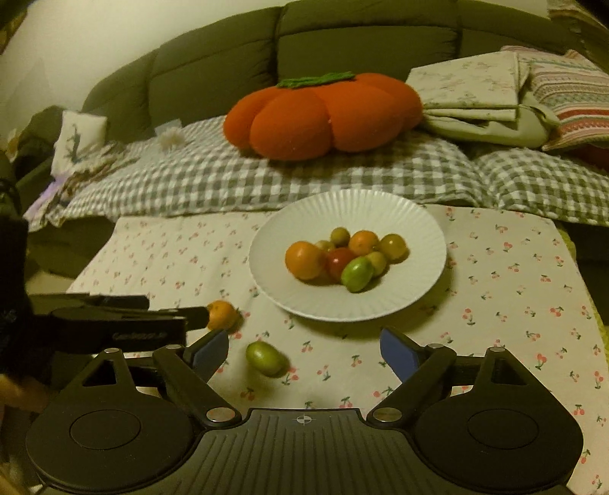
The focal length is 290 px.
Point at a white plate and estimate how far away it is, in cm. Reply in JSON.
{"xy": [418, 228], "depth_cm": 30.7}
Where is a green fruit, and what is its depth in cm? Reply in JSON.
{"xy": [265, 358], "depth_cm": 23.4}
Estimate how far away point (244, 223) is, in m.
0.428
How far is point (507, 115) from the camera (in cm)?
36.4
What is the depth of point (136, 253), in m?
0.433
